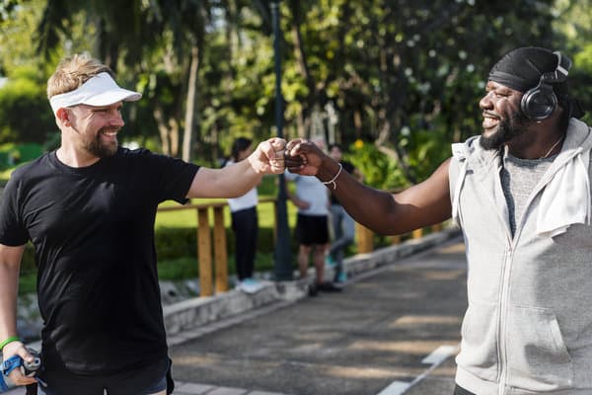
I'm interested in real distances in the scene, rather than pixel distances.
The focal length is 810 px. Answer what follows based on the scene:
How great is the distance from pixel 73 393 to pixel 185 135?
62.5ft

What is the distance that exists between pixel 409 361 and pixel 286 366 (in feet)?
3.33

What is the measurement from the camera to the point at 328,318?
8.56 meters

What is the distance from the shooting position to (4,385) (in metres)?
3.01

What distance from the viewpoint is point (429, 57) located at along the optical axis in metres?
22.5

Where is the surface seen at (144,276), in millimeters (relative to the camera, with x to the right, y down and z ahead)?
(-541, 283, 2889)

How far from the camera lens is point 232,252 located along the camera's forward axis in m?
13.4

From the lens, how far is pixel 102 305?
2.80 m

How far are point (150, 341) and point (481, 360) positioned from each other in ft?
3.77

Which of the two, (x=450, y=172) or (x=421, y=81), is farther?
(x=421, y=81)

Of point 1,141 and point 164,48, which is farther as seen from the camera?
point 1,141

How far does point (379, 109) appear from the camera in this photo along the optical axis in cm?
2119

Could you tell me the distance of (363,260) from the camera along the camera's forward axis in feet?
39.6

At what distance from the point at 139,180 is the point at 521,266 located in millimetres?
1347

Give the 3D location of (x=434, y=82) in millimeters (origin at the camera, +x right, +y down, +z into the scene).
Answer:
(3621, -3002, 21141)

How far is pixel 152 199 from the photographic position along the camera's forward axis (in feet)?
9.57

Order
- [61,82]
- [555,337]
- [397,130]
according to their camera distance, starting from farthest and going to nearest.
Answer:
[397,130] → [61,82] → [555,337]

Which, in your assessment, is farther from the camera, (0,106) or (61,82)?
(0,106)

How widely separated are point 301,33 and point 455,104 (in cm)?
445

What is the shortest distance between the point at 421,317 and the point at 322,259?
6.44 ft

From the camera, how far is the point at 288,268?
990 centimetres

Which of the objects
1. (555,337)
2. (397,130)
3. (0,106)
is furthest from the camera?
(0,106)

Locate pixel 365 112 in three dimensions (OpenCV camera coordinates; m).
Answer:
(2.16, -2.65, 25.16)
